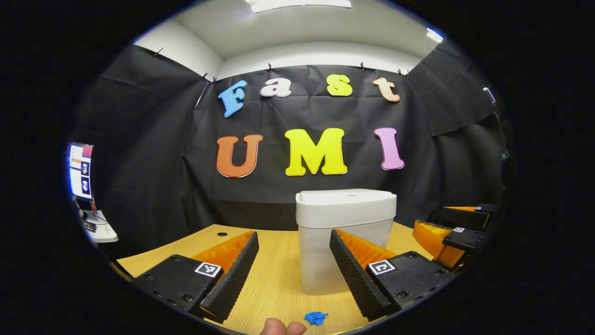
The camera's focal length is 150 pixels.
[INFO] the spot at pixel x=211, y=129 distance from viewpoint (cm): 83.2
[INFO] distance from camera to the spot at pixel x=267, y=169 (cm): 79.3
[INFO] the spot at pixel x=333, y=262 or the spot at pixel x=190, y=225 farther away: spot at pixel x=190, y=225
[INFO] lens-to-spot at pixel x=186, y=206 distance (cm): 72.3
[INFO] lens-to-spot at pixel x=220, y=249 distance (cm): 9.7
